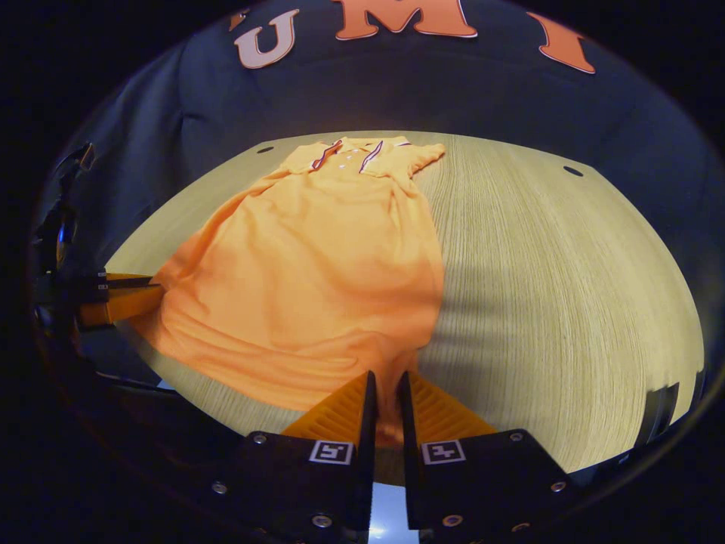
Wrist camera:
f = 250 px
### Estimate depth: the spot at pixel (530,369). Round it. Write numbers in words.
twelve centimetres

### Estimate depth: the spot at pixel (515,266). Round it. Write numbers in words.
nineteen centimetres

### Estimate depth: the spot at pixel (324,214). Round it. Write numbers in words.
twenty-six centimetres

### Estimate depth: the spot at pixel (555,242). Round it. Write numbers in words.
twenty centimetres

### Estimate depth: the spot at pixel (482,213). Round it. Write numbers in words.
twenty-five centimetres

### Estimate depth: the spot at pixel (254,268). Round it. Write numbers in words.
twenty-one centimetres

